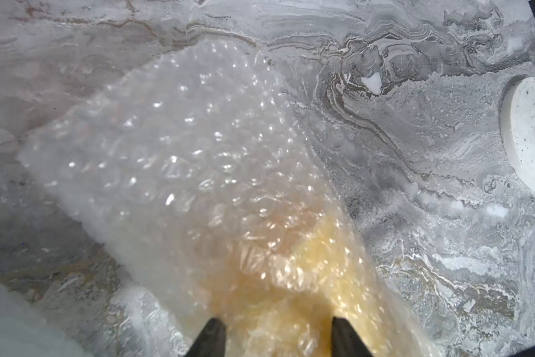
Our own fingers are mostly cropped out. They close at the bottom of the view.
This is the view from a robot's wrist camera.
| wrist-cam vertical offset from the tool axis to the white tape roll @ column 532, row 103 (centimeters; count down as positive) | -3.7 |
| the white tape roll @ column 532, row 103 lateral displacement relative to the gripper (centimeters; positive means right) | 28.1 |
| end effector approach offset of the white tape roll @ column 532, row 103 (centimeters) | 24.0 |
